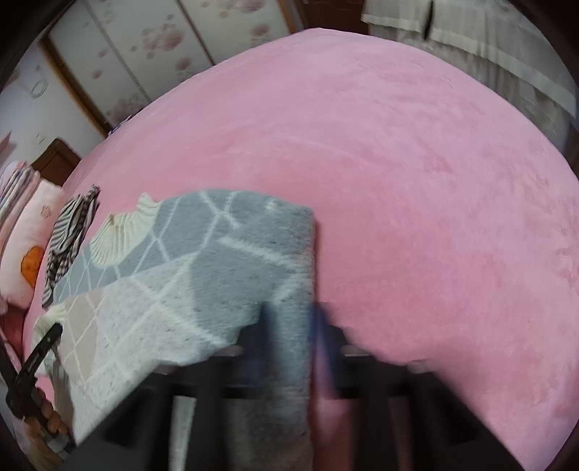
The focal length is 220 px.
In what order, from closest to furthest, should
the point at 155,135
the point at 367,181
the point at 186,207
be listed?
1. the point at 367,181
2. the point at 186,207
3. the point at 155,135

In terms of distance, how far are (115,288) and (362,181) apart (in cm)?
25.0

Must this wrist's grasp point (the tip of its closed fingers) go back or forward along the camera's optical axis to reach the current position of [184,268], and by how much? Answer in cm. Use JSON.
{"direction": "forward", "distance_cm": 2.8}

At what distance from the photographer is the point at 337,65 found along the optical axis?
28.8cm

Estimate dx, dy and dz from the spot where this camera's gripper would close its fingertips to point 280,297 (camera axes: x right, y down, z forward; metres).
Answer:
(-0.007, -0.011, -0.009)

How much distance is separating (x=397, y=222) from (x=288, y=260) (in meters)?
0.071

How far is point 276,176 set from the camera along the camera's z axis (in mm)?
177

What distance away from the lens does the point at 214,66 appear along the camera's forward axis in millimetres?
838

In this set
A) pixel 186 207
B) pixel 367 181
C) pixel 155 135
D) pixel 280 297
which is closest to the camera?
pixel 280 297

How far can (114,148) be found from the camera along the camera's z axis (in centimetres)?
69.1

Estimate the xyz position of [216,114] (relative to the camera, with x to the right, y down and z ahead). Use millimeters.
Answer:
(-125, -230, 311)

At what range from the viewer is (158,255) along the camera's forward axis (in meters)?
0.179

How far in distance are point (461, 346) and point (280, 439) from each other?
0.102 metres

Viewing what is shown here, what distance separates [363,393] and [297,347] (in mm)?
51

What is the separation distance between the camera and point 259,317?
107 millimetres

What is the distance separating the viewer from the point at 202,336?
0.126 metres

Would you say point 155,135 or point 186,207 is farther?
point 155,135

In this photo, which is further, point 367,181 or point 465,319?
point 367,181

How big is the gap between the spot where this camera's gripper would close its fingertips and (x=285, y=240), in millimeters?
43

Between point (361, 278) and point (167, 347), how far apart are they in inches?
5.43

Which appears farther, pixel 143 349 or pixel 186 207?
pixel 186 207

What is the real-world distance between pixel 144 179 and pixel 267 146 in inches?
8.93

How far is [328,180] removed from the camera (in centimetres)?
15.7

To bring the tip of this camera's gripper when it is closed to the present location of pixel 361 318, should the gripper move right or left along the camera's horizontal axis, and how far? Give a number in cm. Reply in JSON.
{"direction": "right", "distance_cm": 3.6}

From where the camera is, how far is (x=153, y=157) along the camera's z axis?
0.325 meters

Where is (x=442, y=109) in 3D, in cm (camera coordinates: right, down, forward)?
(16.5, -15.2, 16.2)

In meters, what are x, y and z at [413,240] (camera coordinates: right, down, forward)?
(0.073, -0.006, 0.117)
